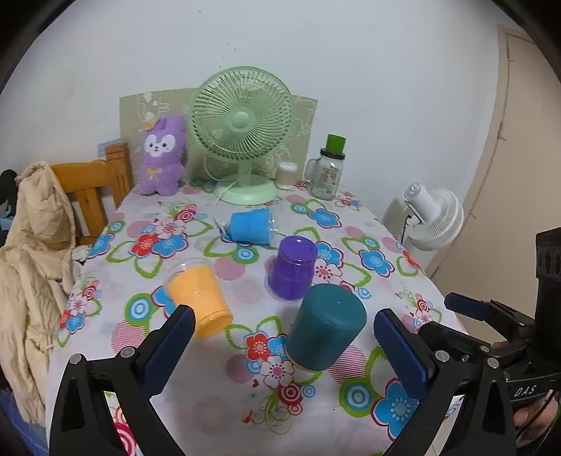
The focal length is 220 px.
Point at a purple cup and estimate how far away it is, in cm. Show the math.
Pixel: (291, 276)
Opposite edges: (283, 298), (304, 237)
Span in the image = sqrt((304 - 283)^2 + (298 - 237)^2) = 65 px
Actual span ≈ 9.3 cm
Distance = focal length * actual span / span in the image = 220 * 9.3 / 65 = 31.5 cm
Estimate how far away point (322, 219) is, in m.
0.524
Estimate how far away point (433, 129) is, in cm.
67.1
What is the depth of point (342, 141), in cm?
52.4
